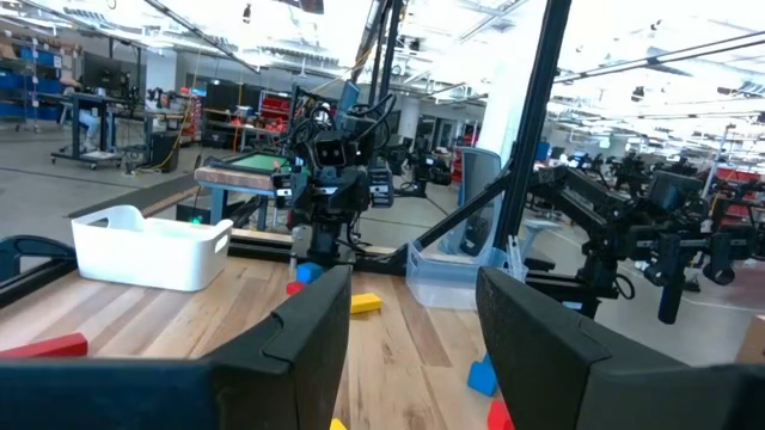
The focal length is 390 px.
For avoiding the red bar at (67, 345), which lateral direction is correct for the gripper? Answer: right
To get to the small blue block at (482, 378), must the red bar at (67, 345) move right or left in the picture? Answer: right
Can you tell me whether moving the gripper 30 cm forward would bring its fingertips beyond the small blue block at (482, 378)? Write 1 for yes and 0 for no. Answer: 1
